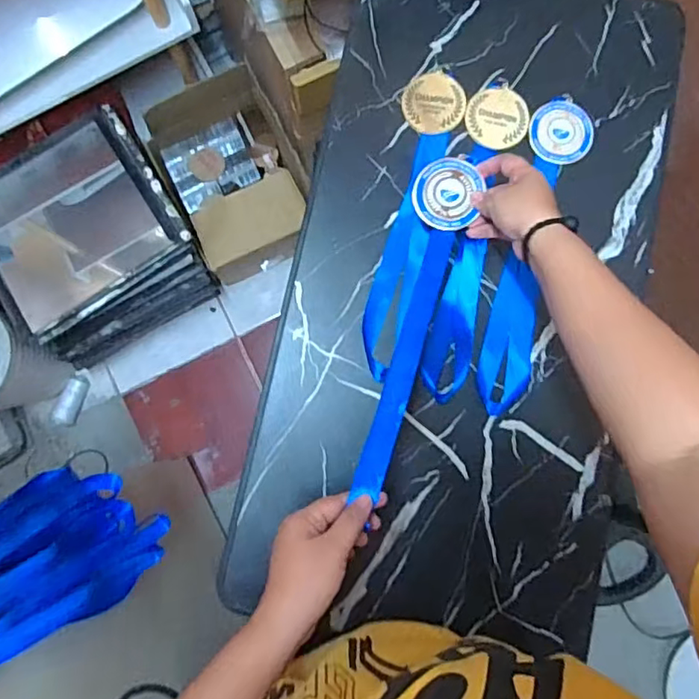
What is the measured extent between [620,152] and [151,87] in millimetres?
1066

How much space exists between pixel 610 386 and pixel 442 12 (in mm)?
518

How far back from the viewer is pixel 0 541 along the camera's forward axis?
1.899 feet

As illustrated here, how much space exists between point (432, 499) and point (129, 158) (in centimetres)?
86.2

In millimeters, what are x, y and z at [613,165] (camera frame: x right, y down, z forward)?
(310, -218, 679)

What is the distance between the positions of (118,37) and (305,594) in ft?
3.87

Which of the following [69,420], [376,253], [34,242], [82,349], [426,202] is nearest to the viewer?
[426,202]

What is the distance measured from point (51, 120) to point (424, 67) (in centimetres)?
86.6

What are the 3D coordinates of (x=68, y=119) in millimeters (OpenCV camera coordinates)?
(-592, -487, 1190)

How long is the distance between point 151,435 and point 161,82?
0.82 m

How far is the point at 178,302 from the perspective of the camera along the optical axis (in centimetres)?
123.1

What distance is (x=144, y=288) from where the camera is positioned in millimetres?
1116

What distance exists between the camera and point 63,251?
5.092ft

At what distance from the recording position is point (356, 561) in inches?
25.40

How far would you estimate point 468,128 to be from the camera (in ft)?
2.21

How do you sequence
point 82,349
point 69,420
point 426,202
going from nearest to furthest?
point 426,202
point 82,349
point 69,420

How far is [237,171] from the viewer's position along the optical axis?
50.59 inches

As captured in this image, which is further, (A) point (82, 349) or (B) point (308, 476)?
(A) point (82, 349)

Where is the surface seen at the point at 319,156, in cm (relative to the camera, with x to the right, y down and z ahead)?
(-3.7, -23.2, 68.4)

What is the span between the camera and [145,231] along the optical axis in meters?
1.66

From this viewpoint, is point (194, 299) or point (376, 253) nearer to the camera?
point (376, 253)

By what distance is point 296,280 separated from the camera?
66.5cm

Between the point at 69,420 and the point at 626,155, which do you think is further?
the point at 69,420
